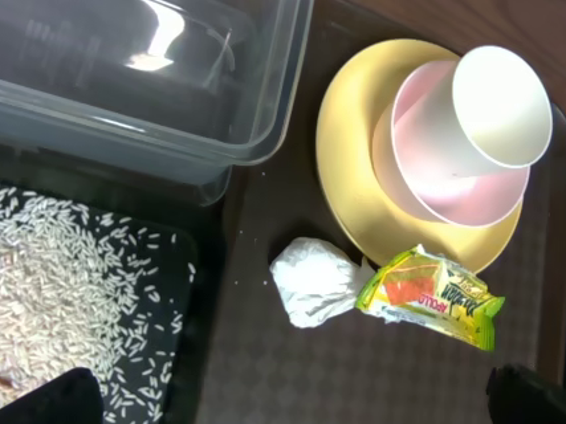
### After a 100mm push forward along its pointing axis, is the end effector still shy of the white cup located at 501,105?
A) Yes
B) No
A

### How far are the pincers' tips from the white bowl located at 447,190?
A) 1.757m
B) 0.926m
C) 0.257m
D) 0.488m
C

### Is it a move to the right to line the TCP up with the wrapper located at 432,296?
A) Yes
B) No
A

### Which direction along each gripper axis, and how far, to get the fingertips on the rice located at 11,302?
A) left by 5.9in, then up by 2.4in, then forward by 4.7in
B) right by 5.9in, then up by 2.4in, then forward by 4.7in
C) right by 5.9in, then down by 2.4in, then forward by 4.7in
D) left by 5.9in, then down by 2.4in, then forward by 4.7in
D

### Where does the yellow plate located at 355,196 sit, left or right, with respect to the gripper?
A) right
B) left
A

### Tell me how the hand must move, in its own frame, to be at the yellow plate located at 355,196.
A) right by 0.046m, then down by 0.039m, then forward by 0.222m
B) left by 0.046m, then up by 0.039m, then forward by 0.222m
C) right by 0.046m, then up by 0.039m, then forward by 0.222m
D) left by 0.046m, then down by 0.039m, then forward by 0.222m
A

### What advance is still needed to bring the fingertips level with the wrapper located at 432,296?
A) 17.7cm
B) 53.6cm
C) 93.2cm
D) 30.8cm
A

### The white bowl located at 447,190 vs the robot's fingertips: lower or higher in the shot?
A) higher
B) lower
A

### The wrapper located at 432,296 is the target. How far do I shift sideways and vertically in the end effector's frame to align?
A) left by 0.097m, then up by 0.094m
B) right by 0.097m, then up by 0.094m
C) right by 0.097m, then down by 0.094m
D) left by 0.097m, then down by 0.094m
C

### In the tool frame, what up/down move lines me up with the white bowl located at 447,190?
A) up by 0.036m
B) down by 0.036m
B

